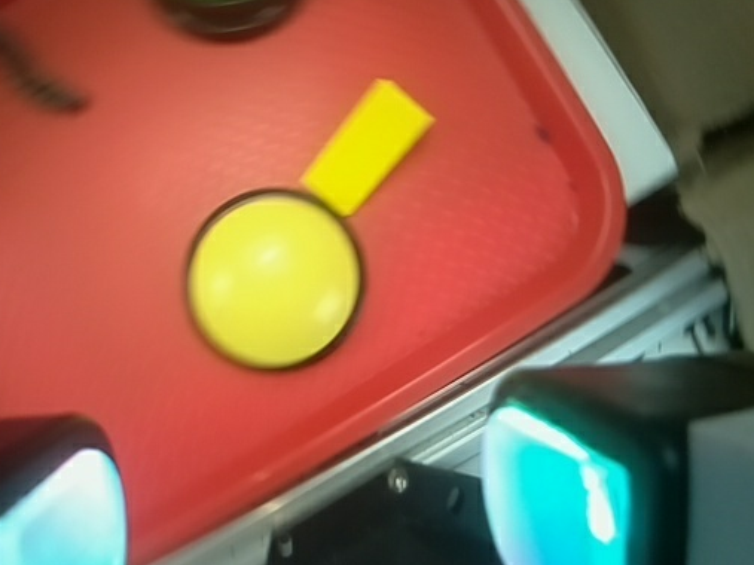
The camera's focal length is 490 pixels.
Is the yellow button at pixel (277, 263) narrow enough for the robot's fingers, which open to 4.3 cm? Reply YES or NO.
Answer:
NO
Consider the yellow button. Is the red tray at pixel (48, 226) to its right or its left in the image?
Answer:
left
